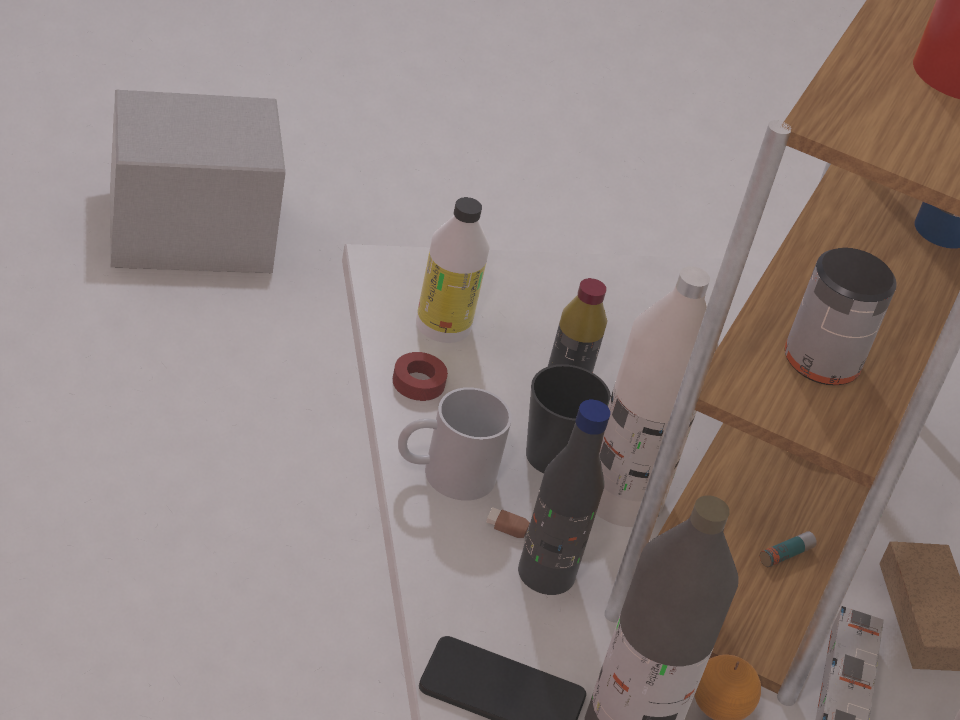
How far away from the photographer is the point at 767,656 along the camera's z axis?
1.83m

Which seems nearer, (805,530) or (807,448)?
(807,448)

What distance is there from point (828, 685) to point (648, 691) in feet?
0.78

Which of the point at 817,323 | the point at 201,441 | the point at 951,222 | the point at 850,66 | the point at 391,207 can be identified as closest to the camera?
the point at 850,66

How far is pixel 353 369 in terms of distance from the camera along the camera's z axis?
3.16 meters

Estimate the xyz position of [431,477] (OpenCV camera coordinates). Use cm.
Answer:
(-5.1, 12.4, 194.1)

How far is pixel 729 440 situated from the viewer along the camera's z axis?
2.06m

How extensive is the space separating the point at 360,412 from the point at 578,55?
128.8cm

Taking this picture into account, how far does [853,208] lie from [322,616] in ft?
3.83

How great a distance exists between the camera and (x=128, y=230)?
3190 mm

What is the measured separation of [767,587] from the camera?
1.90m

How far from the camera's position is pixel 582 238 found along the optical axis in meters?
3.55

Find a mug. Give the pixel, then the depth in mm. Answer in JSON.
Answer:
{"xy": [459, 453], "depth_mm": 1894}

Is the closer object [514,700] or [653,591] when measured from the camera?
[653,591]

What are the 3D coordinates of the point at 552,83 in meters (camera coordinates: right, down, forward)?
(0.155, -0.591, 3.936)

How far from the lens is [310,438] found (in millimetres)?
3016

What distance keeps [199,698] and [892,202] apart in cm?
123.8

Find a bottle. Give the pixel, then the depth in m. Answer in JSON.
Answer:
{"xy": [453, 275], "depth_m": 2.054}

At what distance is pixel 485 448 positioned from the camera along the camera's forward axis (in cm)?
189.0
